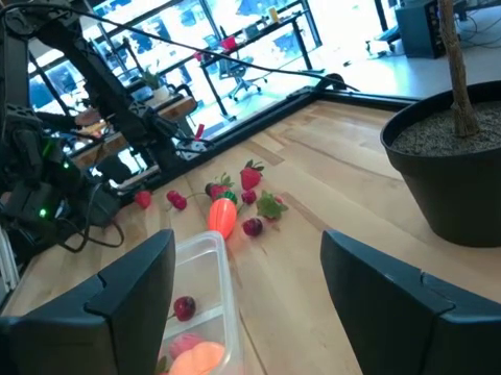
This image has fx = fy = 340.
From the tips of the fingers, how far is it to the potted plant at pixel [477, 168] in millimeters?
193 millimetres.
